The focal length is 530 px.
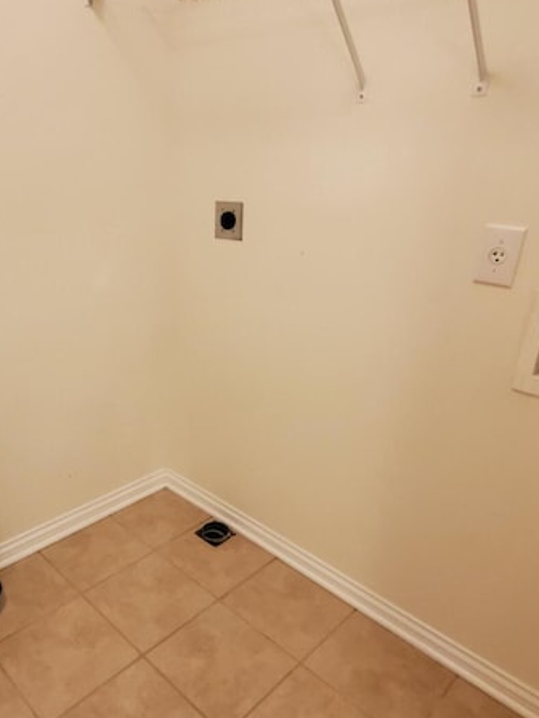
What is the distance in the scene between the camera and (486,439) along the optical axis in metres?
1.33

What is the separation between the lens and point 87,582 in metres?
1.57

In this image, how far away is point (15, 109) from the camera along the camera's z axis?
132 centimetres

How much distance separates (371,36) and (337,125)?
0.19 m

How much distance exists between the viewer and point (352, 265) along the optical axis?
1.44 m

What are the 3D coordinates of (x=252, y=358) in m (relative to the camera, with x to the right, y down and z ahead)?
(-0.07, 0.00, 1.73)

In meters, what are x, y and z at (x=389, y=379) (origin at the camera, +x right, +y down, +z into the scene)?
(0.29, 0.06, 1.45)

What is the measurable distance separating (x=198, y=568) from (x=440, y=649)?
725 mm

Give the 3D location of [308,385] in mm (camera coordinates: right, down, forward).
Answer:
(98, 84, 1609)

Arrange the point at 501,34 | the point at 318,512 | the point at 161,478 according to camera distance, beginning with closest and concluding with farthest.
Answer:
the point at 501,34 → the point at 318,512 → the point at 161,478

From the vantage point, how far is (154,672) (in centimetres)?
132

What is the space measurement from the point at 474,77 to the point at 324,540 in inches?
50.1

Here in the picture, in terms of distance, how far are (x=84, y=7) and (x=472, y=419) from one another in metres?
1.47

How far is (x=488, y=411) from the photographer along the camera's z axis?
132cm

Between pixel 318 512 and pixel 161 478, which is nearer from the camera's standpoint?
pixel 318 512

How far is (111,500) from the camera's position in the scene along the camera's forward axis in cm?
191

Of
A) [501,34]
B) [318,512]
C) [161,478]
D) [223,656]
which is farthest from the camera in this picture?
[161,478]

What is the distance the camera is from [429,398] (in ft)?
4.58

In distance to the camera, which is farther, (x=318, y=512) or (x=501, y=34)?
(x=318, y=512)

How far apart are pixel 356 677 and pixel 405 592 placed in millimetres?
268

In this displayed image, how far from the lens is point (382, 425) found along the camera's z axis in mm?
1486

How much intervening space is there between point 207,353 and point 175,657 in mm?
954

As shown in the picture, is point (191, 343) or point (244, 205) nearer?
point (244, 205)
